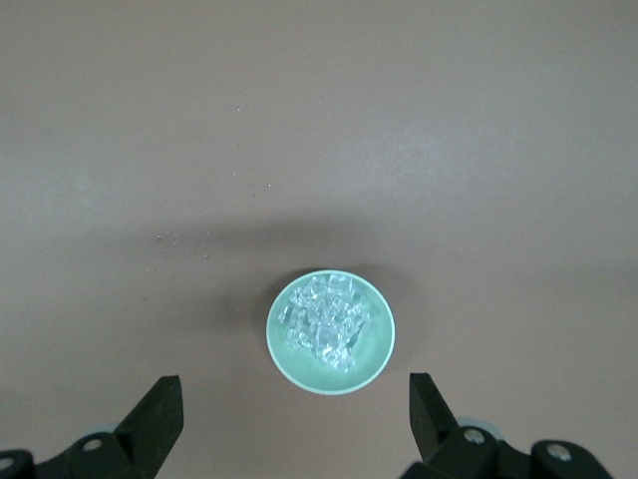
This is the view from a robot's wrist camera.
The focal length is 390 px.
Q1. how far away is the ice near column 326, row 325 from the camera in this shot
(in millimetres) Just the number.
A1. 428

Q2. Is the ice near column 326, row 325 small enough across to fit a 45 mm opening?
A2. Nope.

